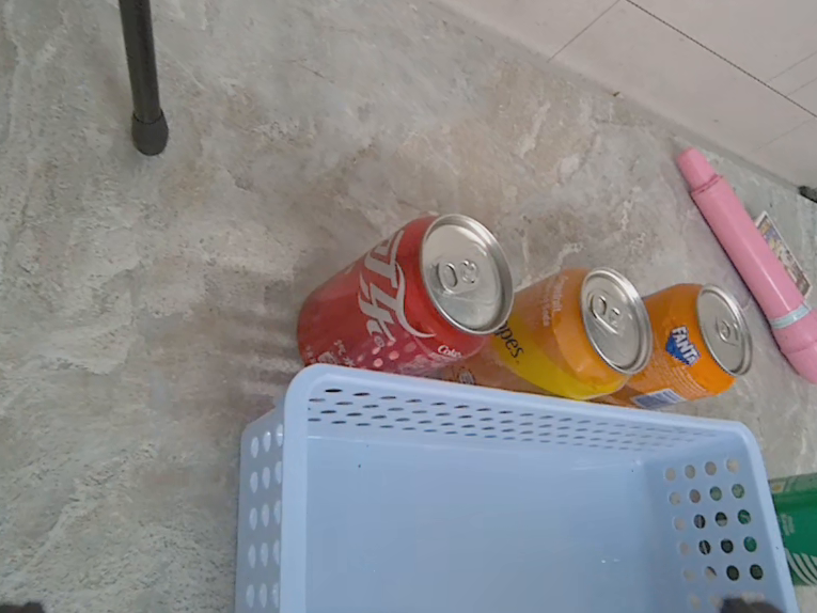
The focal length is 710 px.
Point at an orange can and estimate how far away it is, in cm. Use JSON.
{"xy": [568, 345], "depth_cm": 35.6}
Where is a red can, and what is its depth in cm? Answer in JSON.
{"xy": [411, 310], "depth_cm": 30.9}
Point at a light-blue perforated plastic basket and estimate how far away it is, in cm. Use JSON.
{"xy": [497, 554], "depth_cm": 40.8}
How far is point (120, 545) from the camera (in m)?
0.305
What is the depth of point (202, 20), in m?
0.428
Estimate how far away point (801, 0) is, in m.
0.609
